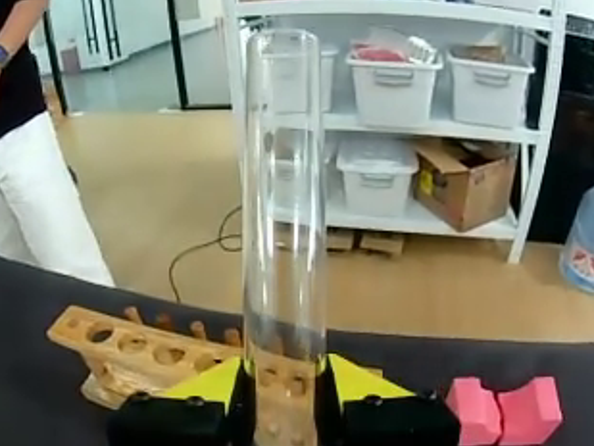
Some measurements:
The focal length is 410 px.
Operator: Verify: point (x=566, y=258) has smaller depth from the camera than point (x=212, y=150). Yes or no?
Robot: yes
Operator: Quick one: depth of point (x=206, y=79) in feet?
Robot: 11.0 feet
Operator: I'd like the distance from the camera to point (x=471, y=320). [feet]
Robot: 4.4 feet
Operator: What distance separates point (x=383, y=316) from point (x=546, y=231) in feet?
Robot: 3.0 feet
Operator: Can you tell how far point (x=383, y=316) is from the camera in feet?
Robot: 4.6 feet
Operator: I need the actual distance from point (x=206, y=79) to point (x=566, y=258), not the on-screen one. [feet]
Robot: 10.0 feet
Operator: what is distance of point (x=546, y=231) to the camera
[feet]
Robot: 5.2 feet
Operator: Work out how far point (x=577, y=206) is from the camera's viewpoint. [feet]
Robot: 4.9 feet
